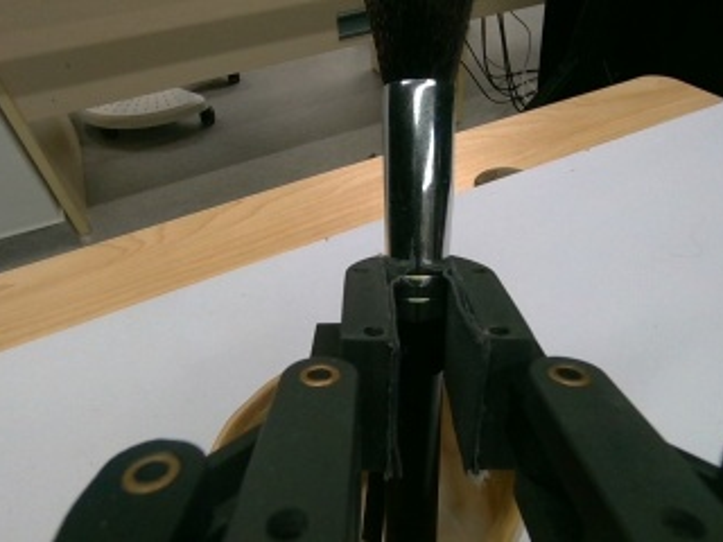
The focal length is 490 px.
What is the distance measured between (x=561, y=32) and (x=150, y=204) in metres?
1.204

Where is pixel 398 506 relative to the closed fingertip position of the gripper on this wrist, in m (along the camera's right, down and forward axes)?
(-0.004, 0.038, -0.019)

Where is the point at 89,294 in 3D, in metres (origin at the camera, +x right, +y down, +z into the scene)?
(-0.165, 0.014, 0.299)

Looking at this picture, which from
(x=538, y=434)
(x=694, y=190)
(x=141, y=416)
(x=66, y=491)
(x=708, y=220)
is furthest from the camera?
(x=694, y=190)

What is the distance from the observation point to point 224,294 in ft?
0.870

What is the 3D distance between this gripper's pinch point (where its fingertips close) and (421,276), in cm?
2.9

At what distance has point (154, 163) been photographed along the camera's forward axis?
5.177ft

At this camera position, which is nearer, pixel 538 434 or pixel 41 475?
pixel 538 434

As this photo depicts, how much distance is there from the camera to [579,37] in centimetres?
117.2

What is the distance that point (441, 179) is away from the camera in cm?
8.4

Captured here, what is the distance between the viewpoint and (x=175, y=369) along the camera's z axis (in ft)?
0.760

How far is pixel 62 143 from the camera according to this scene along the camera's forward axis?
4.684 feet

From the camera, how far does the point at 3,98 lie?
3.476ft

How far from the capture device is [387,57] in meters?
0.083

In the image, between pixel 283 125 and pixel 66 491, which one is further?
pixel 283 125

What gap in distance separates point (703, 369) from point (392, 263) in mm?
197

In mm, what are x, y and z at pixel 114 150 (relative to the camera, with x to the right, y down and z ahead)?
(-836, -409, 1660)

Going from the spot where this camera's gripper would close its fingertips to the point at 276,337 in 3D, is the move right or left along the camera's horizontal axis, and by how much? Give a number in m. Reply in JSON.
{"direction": "left", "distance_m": 0.052}

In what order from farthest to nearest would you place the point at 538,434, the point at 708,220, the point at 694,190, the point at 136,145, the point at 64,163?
1. the point at 136,145
2. the point at 64,163
3. the point at 694,190
4. the point at 708,220
5. the point at 538,434

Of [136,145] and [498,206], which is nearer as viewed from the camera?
[498,206]

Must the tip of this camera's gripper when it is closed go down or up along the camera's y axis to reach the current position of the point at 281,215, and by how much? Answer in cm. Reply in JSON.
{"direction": "up", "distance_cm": 4.6}

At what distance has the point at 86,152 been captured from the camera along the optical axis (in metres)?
1.665

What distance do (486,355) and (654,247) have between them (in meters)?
0.248

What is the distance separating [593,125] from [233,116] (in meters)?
1.586

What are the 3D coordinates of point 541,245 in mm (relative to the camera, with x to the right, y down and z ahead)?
(102, -15, 277)

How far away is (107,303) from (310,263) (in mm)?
126

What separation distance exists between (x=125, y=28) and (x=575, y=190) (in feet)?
3.710
